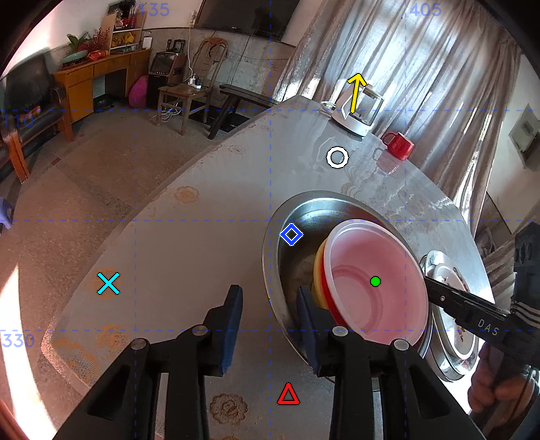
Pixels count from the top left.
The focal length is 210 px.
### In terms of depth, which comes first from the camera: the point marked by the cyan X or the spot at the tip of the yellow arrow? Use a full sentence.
Comparing the point marked by the cyan X with the spot at the tip of the yellow arrow, the nearer to the camera is the point marked by the cyan X.

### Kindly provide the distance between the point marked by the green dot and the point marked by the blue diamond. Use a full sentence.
In the real scene, the point marked by the green dot and the point marked by the blue diamond are separated by 3.6 in, point to point.

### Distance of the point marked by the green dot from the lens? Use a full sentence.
The depth of the point marked by the green dot is 6.7 in.

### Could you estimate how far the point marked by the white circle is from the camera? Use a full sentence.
Seen from the camera, the point marked by the white circle lies at a depth of 15.2 in.

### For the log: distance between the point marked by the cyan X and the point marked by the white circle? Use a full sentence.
The straight-line distance between the point marked by the cyan X and the point marked by the white circle is 16.6 in.

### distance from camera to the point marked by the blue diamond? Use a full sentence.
The picture puts the point marked by the blue diamond at a depth of 6.4 in.

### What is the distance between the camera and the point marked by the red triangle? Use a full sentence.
Looking through the camera, the point marked by the red triangle is about 4.7 in away.

